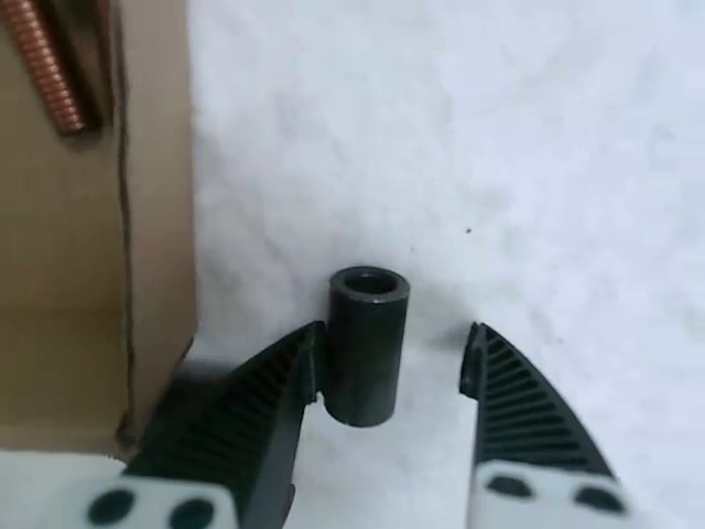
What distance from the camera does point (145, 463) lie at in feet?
0.265

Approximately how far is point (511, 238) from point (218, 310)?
0.249ft

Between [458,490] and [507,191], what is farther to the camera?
[458,490]

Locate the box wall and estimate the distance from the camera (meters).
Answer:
(77,276), 0.125 meters

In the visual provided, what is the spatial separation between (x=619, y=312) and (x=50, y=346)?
135 millimetres

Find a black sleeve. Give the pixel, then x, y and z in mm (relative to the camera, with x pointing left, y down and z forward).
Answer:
[366,345], at (-1, 18, 112)

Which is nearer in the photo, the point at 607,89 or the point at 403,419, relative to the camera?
the point at 607,89

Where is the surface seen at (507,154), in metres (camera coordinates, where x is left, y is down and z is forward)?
(-0.032, -0.024, 0.110)

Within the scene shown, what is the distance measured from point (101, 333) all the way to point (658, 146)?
0.133m

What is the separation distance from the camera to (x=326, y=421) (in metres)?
0.142

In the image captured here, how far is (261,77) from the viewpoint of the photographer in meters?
0.106

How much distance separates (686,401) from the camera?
135 mm

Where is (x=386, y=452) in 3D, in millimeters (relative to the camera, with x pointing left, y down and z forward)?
(-7, 55, 146)

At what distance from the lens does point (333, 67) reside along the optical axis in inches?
4.12

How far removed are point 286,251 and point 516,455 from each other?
0.225 ft

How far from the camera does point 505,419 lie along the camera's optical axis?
0.091 metres

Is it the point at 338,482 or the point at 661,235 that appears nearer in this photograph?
the point at 661,235

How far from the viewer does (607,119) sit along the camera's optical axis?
0.107 m

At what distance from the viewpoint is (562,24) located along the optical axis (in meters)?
0.100
